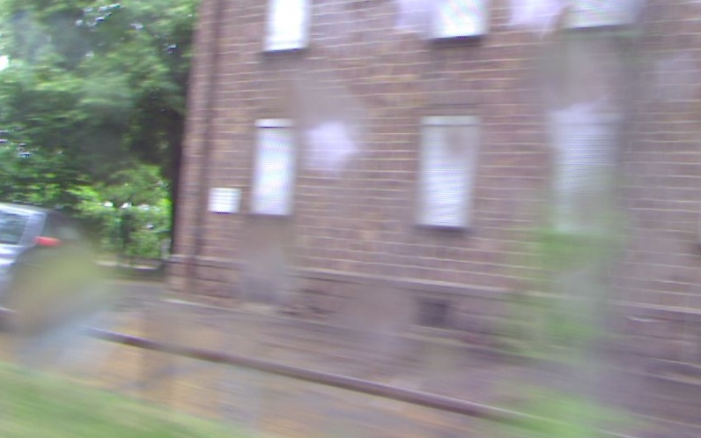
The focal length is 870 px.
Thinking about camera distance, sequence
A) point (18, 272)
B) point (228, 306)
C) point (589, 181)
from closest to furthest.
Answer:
point (18, 272)
point (589, 181)
point (228, 306)

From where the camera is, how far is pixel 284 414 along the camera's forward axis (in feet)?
25.0

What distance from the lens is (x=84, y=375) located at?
880 centimetres

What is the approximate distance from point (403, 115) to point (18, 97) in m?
12.5

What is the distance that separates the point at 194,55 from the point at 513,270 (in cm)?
1323

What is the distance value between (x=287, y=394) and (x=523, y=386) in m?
3.25

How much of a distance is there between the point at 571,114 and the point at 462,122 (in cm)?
215

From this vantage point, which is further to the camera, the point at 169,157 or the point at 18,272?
the point at 169,157

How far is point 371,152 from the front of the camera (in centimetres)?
1680

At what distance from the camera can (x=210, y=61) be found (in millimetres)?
20020

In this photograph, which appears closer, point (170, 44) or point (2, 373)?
point (2, 373)

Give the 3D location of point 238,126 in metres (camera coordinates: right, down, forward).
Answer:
(-2.29, -1.86, 19.25)

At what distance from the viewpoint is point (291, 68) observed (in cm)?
1840

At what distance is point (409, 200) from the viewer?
16097 mm

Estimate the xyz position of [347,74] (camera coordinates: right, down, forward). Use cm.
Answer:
(1, -267, 1736)

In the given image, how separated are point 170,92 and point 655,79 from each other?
2177 centimetres

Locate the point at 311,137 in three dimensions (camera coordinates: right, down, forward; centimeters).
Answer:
(-71, -154, 1781)

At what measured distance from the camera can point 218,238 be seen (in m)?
19.3

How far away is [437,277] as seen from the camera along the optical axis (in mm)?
15423

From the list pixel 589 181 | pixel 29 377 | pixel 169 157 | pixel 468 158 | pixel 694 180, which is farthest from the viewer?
pixel 169 157

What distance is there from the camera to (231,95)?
1952cm

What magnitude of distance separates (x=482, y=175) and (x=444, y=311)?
2.41 m

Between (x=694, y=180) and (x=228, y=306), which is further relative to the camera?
(x=228, y=306)
